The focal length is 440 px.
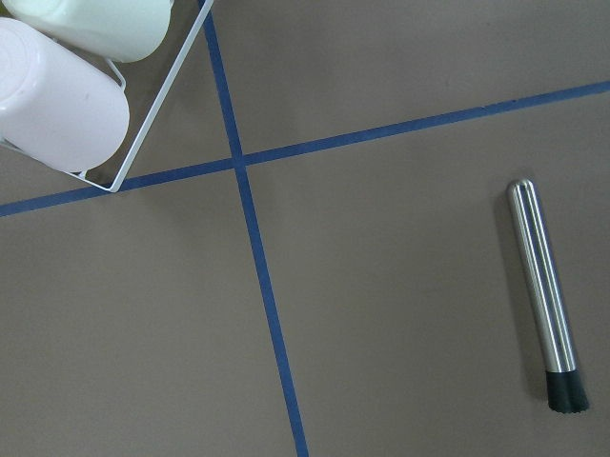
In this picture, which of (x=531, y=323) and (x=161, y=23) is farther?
(x=531, y=323)

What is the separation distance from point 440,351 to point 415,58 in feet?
0.895

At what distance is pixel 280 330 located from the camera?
39.5 centimetres

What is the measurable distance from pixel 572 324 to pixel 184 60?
432 mm

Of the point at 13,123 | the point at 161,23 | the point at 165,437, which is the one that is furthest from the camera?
the point at 165,437

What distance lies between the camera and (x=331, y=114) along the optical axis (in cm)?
40.7

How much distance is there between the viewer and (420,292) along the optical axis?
1.328 feet

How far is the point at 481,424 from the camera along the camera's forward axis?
40.3 cm

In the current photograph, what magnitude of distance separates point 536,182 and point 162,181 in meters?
0.345

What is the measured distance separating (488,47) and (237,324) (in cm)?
34.9

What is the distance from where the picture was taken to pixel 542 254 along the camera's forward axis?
394mm

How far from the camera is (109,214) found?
1.277 ft

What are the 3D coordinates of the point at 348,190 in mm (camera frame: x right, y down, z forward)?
(39, -37, 405)

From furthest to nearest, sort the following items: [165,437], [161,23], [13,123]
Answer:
1. [165,437]
2. [161,23]
3. [13,123]

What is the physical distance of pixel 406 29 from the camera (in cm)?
41.5

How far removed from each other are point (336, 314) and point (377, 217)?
96mm

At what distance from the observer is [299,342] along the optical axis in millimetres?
396

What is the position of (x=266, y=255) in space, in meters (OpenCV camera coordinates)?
(-0.035, 0.022, 0.397)

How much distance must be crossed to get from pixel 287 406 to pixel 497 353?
19.7cm

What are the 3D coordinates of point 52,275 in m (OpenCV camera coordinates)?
(-0.219, 0.039, 0.384)

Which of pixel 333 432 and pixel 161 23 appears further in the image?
pixel 333 432

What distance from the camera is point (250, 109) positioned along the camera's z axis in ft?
1.319
